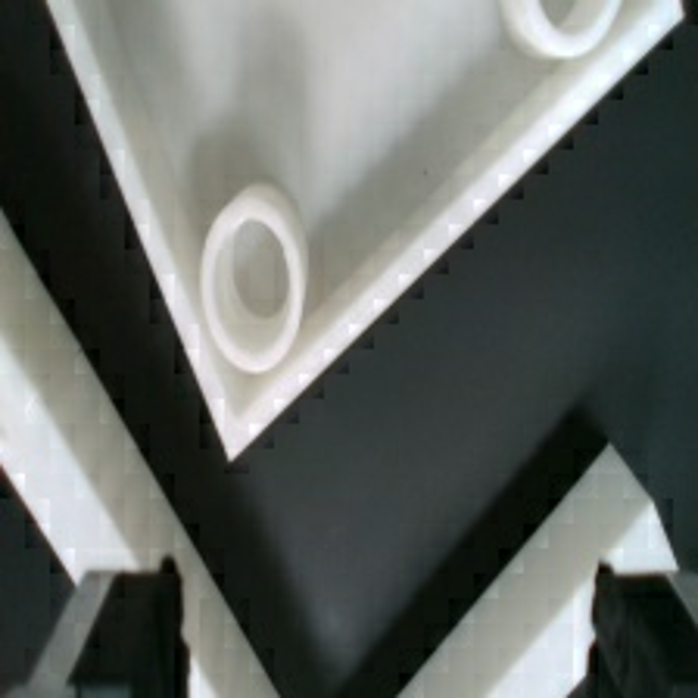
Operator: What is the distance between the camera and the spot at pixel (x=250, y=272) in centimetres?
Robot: Approx. 18.2 centimetres.
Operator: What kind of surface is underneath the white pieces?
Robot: A dark, plain surface
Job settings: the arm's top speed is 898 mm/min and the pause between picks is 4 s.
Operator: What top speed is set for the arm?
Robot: 898 mm/min
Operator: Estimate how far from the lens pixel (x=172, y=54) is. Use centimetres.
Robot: Approx. 16.8 centimetres.
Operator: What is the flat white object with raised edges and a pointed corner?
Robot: It looks like a shallow white tray.
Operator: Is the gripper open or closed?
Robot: The gripper is open.
